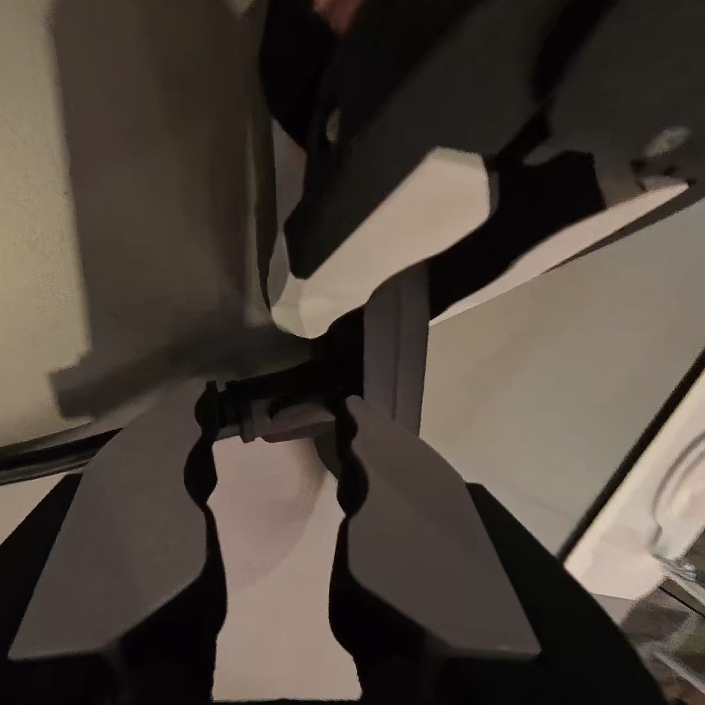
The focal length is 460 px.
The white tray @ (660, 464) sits 34 cm from the camera.
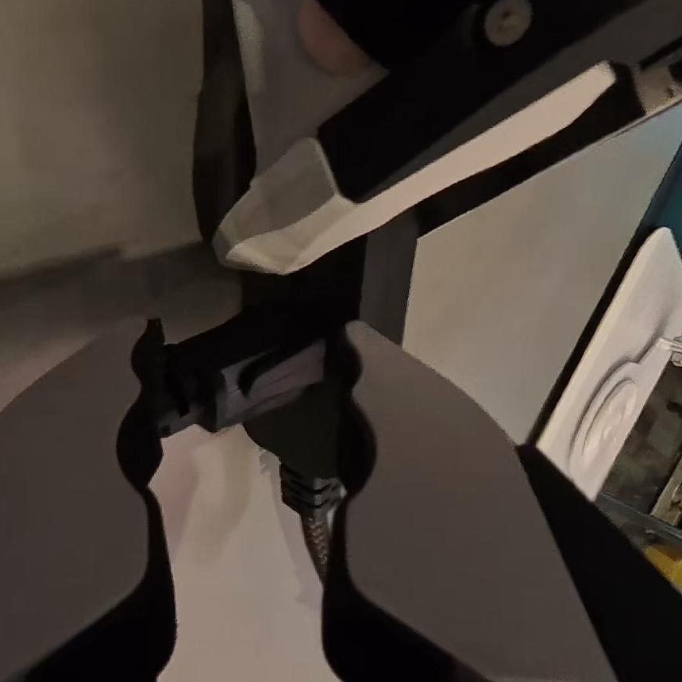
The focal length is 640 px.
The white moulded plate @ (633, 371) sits 45 cm from the camera.
